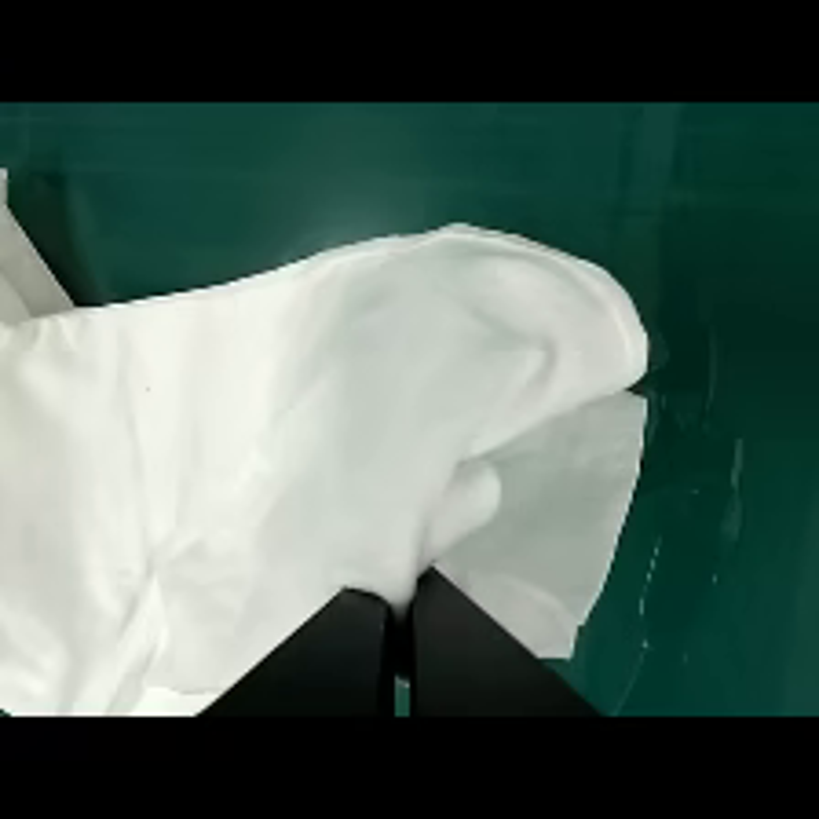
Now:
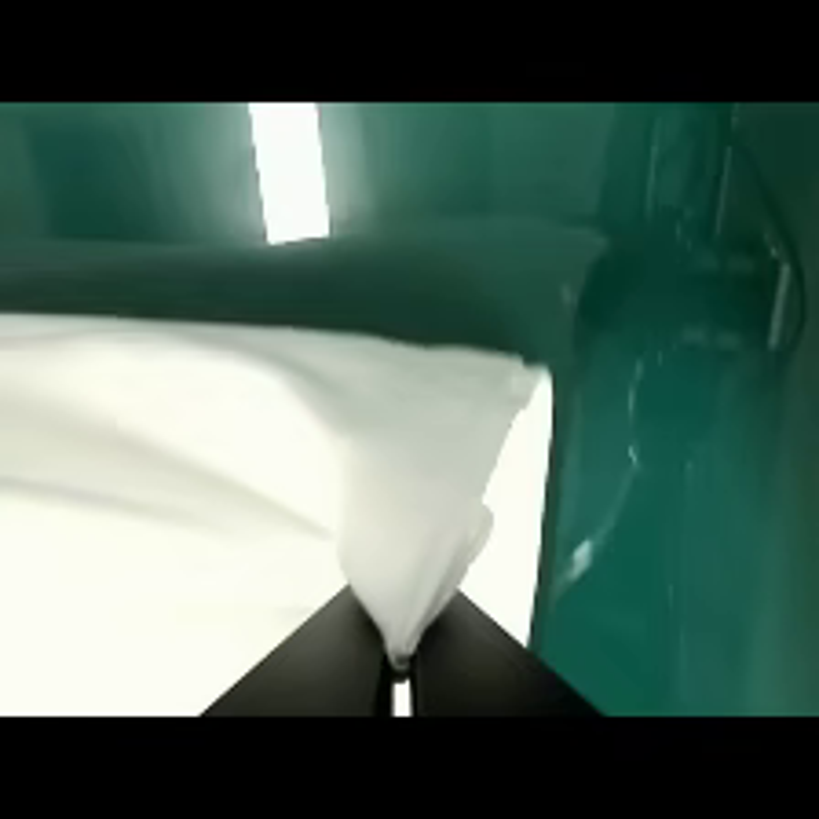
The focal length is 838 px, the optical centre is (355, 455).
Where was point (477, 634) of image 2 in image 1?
on the gripper
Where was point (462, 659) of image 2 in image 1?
on the gripper
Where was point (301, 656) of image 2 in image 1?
on the gripper
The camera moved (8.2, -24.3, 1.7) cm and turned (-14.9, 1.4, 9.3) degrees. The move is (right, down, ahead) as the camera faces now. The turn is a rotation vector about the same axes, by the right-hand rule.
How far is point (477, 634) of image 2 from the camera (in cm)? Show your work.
Same point in image 1: it moves with the camera, so can't triangulate
Depth by eye ≈ 12.9 cm
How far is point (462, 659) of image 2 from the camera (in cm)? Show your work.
Same point in image 1: it moves with the camera, so can't triangulate
Depth by eye ≈ 12.0 cm
